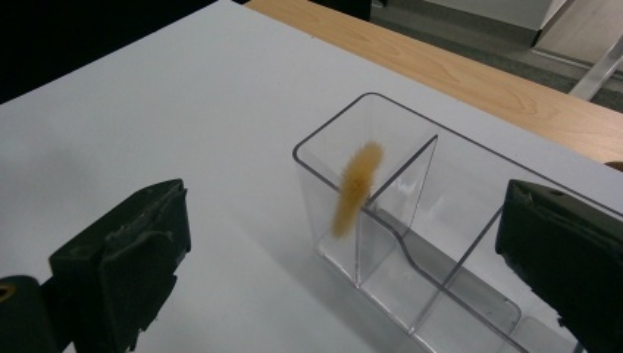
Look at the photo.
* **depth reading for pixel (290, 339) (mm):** 194
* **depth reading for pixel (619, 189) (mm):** 233
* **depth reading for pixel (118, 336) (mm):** 61
